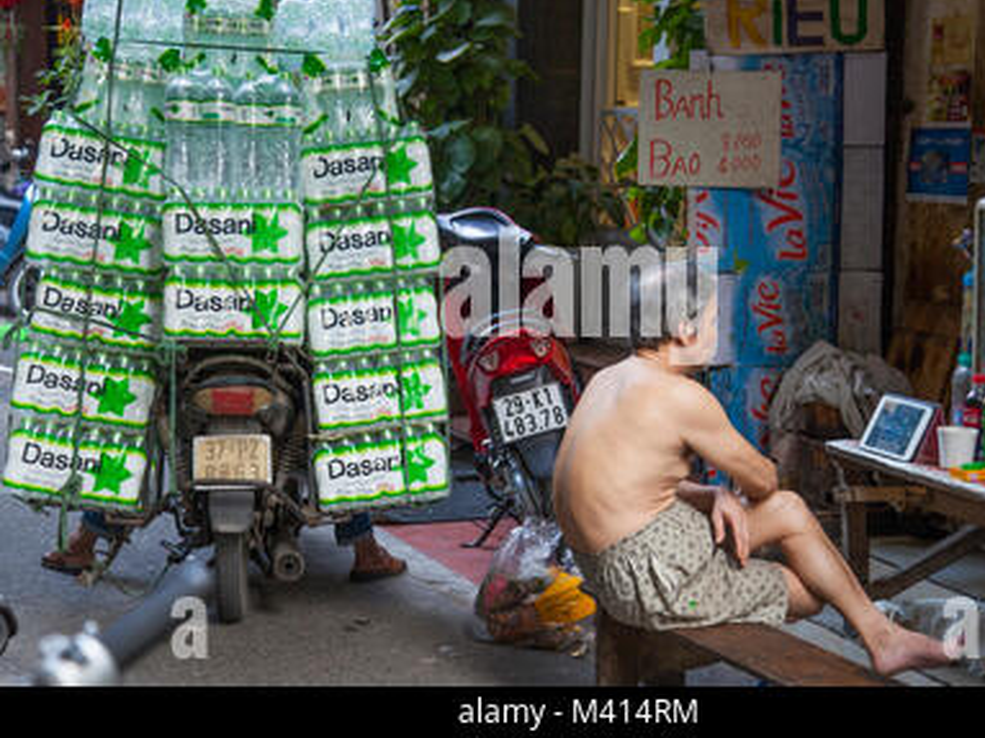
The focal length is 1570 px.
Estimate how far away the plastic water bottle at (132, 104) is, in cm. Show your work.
Opposite edges: (132, 64), (127, 136)
Real span ~ 28.3 cm
Apparent span = sqrt((132 - 127)**2 + (136 - 64)**2) = 72 px
Depth = focal length * real span / apparent span = 1570 * 28.3 / 72 = 617.1 cm
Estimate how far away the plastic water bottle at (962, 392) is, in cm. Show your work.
Opposite edges: (964, 351), (955, 425)
Real span ~ 29.1 cm
Apparent span = sqrt((964 - 955)**2 + (425 - 351)**2) = 75 px
Depth = focal length * real span / apparent span = 1570 * 29.1 / 75 = 609.2 cm
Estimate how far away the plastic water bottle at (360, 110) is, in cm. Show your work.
Opposite edges: (355, 69), (364, 141)
Real span ~ 28.2 cm
Apparent span = sqrt((364 - 355)**2 + (141 - 69)**2) = 73 px
Depth = focal length * real span / apparent span = 1570 * 28.2 / 73 = 606.5 cm
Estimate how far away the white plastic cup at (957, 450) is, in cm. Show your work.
Opposite edges: (957, 426), (957, 468)
Real span ~ 15.7 cm
Apparent span = 468 - 426 = 42 px
Depth = focal length * real span / apparent span = 1570 * 15.7 / 42 = 586.9 cm
